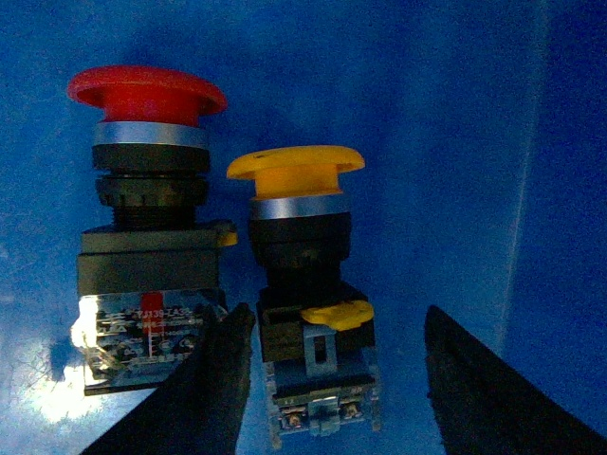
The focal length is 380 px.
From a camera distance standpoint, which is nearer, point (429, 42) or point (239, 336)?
point (239, 336)

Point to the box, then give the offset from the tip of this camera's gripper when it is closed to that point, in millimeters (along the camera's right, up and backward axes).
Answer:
(455,142), offset (56, 60, -57)

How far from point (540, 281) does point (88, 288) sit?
166mm

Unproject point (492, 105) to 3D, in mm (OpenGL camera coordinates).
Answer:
(81, 54, -161)

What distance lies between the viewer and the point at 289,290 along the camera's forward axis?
11.1 centimetres

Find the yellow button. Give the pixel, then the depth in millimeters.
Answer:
(299, 246), 107 millimeters

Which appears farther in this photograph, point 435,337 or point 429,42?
point 429,42

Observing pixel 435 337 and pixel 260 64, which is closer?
pixel 435 337

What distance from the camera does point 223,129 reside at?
5.21 inches

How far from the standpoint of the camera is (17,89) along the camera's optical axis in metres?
0.118

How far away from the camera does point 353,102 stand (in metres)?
0.145

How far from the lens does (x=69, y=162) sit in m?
0.123

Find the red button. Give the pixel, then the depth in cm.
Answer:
(147, 190), 9.9 cm

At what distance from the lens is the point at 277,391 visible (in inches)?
4.13

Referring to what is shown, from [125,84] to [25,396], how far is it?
10.8cm

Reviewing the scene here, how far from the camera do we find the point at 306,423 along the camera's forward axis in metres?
0.113

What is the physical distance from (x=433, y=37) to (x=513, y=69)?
41mm

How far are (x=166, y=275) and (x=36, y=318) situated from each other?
0.203ft

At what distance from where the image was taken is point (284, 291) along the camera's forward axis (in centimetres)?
11.1

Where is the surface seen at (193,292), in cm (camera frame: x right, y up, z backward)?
(-3.0, -1.7, -10.4)
